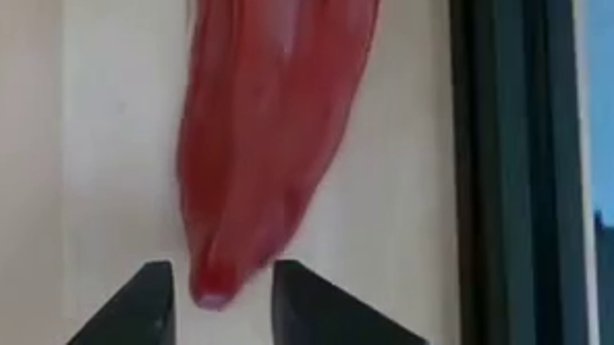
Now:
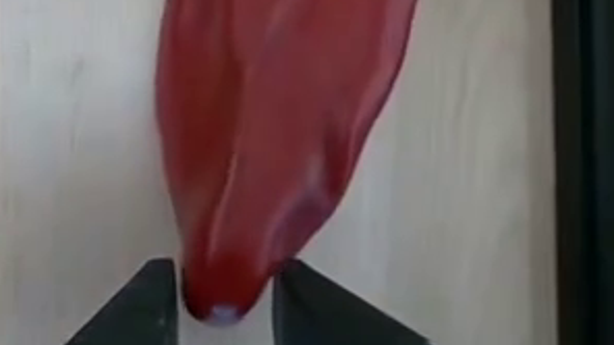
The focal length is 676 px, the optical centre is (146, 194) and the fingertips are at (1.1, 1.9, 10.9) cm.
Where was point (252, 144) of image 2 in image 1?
[242, 187]
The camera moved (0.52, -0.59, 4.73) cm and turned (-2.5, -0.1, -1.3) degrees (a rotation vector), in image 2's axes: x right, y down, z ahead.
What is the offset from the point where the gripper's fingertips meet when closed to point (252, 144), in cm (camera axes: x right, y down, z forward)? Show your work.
Match in image 1: (242, 187)
Lens distortion: too large to triangulate
Estimated depth ≈ 10.1 cm
Right of the camera = (x - centre x) × depth / focal length = (252 - 146) × 10.1 / 676 = 1.6 cm
Down from the camera = (y - centre y) × depth / focal length = (144 - 194) × 10.1 / 676 = -0.7 cm
Offset = (right, down, depth) - fingertips = (1.6, -0.7, 10.1) - (1.1, 1.9, 10.9) = (0.5, -2.6, -0.8) cm
Would the fingertips close on that exact spot? no
